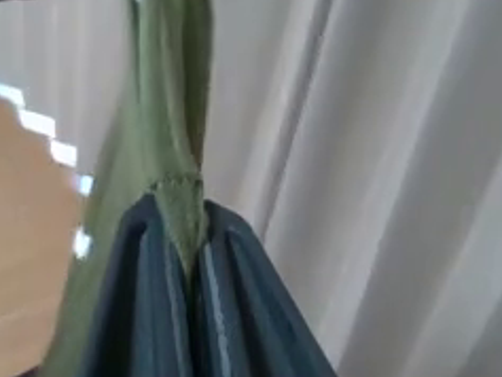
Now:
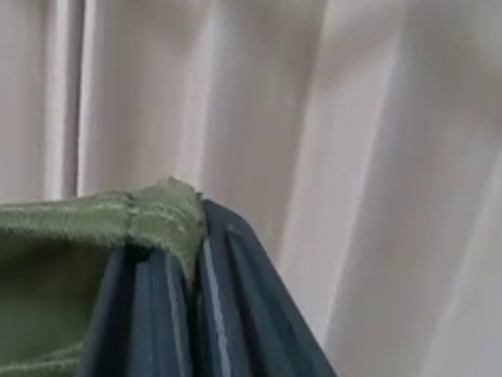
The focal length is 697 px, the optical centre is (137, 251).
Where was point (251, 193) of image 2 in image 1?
[499, 81]
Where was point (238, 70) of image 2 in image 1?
out of view
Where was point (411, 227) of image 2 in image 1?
out of view
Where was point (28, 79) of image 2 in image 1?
out of view
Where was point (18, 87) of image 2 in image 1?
out of view
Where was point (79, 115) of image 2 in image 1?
out of view
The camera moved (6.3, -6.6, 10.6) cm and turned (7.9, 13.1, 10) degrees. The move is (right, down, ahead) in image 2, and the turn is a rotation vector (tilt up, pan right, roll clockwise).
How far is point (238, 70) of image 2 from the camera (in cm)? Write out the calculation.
In image 1: out of view, so can't triangulate
Depth by eye ~ 71.0 cm
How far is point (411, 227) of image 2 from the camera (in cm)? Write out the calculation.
In image 1: out of view, so can't triangulate
Depth by eye ~ 69.7 cm
